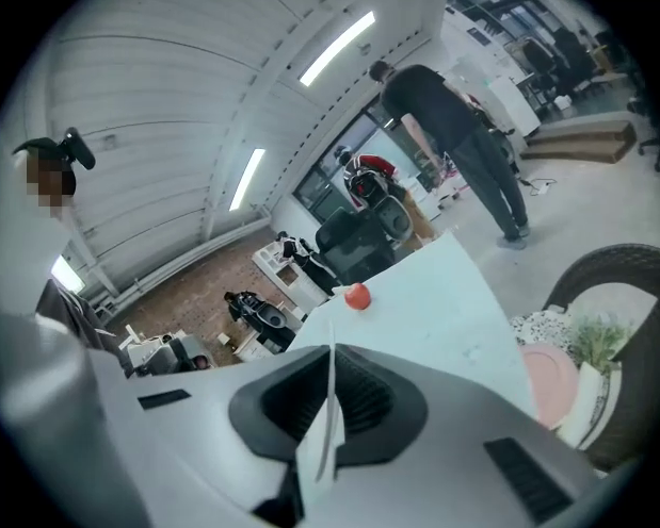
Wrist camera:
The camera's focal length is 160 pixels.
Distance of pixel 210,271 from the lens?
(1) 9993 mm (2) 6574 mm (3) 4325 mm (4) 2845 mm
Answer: 4
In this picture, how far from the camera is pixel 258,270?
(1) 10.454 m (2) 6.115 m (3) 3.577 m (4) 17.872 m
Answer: 3
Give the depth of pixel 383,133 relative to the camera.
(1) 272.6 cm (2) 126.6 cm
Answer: 1
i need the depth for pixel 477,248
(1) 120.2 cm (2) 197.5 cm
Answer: 1
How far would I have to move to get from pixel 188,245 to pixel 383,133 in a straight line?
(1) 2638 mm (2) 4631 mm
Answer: 2
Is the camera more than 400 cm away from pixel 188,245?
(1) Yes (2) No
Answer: 2
